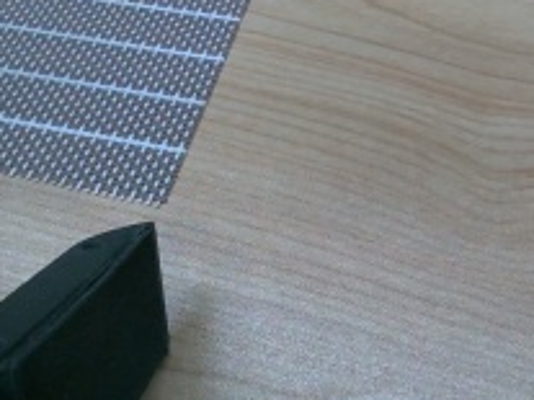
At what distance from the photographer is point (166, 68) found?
0.134m

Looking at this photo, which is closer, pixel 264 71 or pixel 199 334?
pixel 199 334

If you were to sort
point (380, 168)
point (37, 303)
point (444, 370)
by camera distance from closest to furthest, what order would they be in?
point (37, 303) < point (444, 370) < point (380, 168)

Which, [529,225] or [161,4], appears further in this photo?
[161,4]

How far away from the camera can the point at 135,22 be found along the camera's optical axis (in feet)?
0.468

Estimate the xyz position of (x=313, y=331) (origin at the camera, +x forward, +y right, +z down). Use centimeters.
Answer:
(10.0, 0.9, 2.3)

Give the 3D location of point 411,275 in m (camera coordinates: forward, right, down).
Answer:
(0.102, 0.027, 0.014)

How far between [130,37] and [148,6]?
10 millimetres

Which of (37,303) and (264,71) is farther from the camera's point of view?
(264,71)

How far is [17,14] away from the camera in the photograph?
0.490ft

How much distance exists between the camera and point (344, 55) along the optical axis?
0.129 meters

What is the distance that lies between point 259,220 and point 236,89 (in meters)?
0.034

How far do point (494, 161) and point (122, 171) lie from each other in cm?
7.7

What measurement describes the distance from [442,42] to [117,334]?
0.095m

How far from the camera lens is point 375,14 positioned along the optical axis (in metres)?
0.134

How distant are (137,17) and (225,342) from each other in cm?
8.4

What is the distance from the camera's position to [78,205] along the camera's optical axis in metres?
0.121

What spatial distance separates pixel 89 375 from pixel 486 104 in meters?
0.093

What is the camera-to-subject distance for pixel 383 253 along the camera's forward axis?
0.105m

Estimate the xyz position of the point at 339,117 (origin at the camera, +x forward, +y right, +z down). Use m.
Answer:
(0.121, 0.016, -0.018)

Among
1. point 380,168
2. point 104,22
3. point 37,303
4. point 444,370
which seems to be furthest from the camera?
point 104,22

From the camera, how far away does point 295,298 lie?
0.103 meters

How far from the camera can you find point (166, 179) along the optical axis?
120mm
